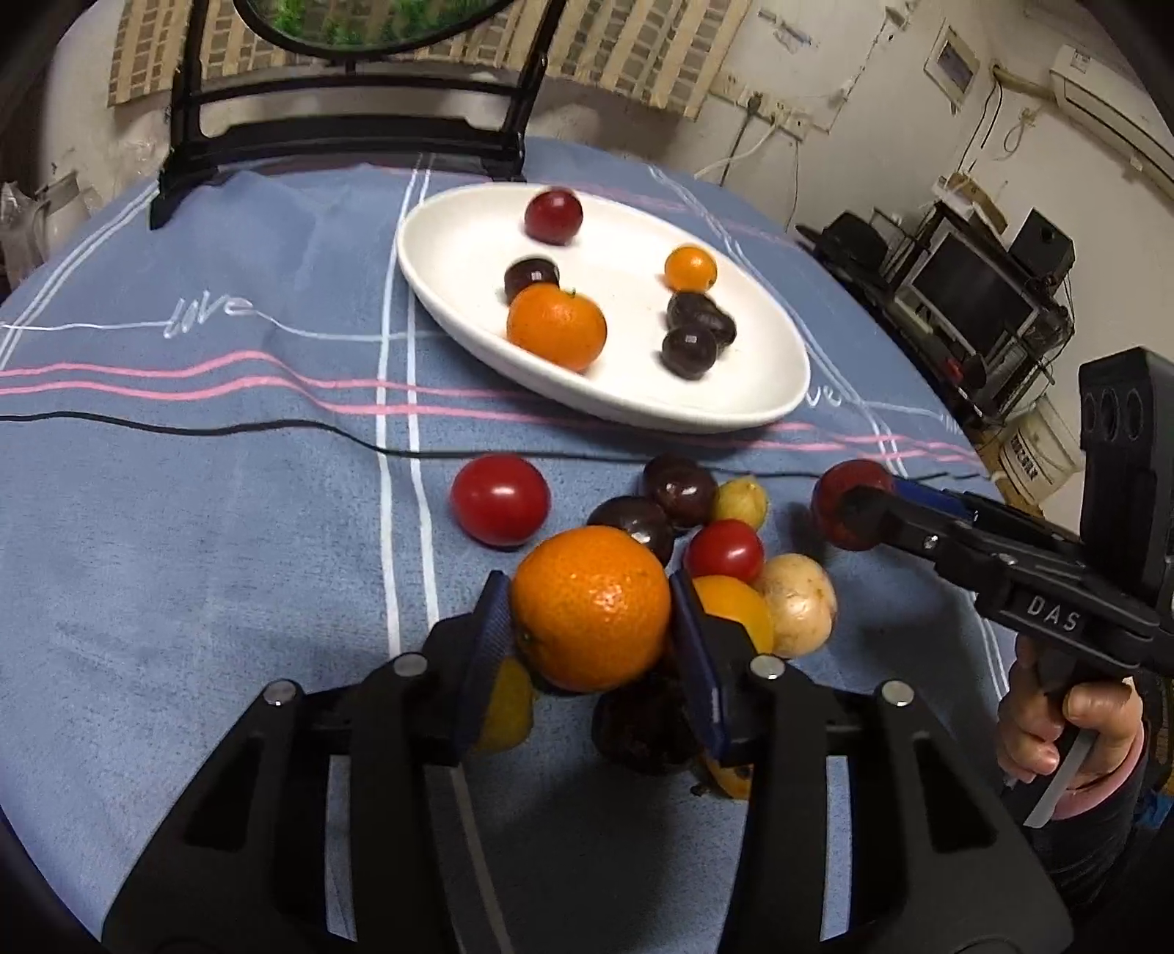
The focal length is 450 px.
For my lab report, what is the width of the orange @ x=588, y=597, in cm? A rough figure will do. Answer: 4
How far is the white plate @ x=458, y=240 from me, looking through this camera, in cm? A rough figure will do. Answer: 25
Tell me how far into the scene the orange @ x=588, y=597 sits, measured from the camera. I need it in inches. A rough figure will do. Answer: 4
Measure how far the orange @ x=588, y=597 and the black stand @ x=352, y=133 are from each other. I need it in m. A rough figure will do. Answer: 0.44
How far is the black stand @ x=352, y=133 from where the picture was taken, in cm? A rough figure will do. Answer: 29
